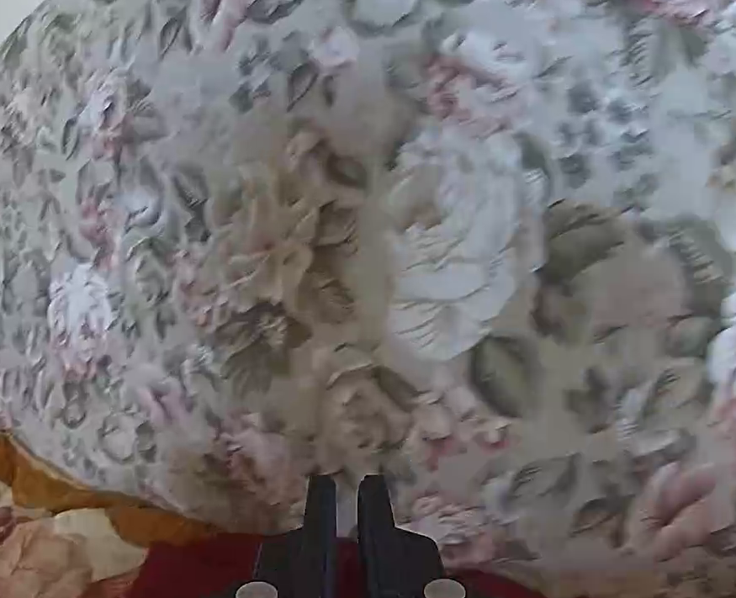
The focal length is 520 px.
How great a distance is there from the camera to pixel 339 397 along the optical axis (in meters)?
0.373

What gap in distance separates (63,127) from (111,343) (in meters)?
0.245

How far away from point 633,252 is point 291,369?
0.259 meters

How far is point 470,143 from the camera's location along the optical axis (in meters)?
0.327

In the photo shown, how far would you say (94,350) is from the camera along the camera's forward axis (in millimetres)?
496

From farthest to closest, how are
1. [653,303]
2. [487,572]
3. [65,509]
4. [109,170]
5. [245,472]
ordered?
[65,509]
[109,170]
[245,472]
[487,572]
[653,303]

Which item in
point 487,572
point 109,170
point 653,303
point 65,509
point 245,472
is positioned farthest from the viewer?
point 65,509

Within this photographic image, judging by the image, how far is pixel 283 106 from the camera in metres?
0.371

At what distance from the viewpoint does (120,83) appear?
1.387ft

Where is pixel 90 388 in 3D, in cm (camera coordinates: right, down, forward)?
(-30.1, 9.1, 50.0)

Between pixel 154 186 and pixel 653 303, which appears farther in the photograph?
pixel 154 186

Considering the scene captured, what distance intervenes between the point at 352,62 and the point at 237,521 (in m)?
0.401

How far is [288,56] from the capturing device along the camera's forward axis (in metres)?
0.357

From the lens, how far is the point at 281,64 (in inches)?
14.17

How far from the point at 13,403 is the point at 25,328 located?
0.112 meters

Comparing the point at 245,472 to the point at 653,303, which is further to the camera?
the point at 245,472

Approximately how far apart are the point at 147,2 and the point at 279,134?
19.6 cm

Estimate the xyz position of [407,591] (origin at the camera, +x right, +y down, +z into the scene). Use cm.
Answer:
(0.7, 5.0, 7.8)

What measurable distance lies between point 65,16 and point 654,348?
62.4 cm

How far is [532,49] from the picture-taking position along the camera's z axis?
11.63 inches

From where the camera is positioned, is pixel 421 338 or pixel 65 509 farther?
pixel 65 509

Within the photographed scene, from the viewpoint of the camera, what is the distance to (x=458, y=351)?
34.0 centimetres

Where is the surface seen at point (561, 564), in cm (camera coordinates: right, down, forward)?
(14.1, 18.4, 31.5)
